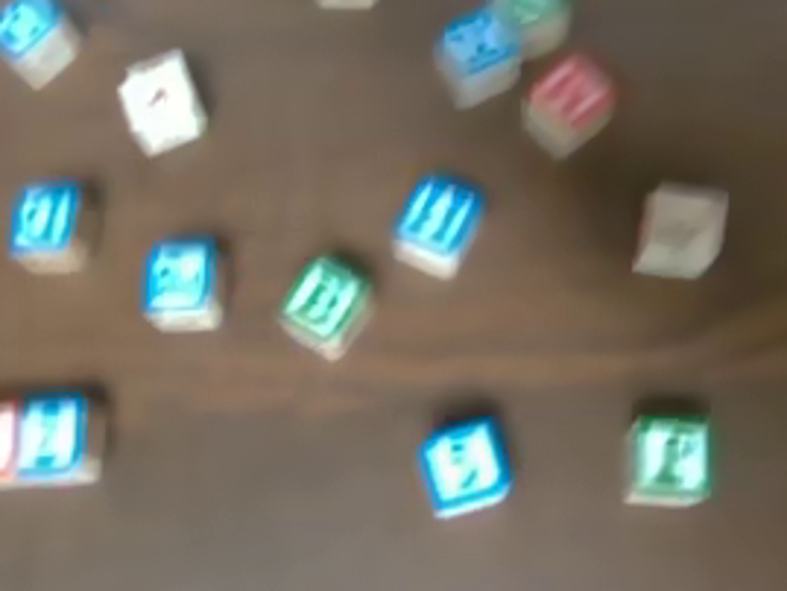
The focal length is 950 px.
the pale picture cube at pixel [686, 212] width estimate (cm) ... 4
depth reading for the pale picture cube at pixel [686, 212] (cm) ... 43
